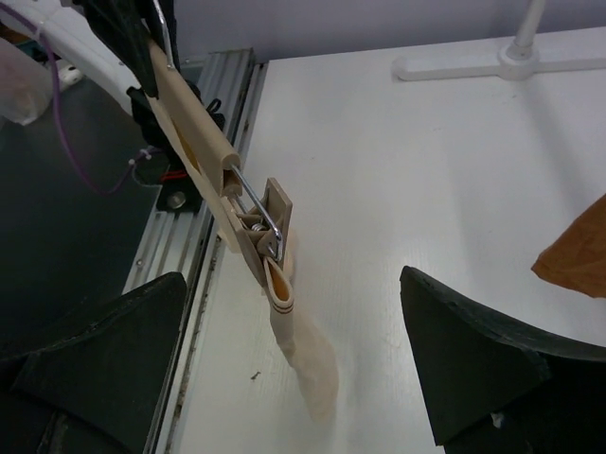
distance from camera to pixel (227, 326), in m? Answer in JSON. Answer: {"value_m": 0.453}
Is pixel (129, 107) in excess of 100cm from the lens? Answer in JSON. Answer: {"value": false}
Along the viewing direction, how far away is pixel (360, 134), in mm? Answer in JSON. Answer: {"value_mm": 571}
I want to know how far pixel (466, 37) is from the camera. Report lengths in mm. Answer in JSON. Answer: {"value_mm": 674}
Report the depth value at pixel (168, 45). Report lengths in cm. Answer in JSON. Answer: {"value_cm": 24.5}
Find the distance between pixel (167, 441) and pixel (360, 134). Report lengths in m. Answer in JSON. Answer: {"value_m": 0.473}
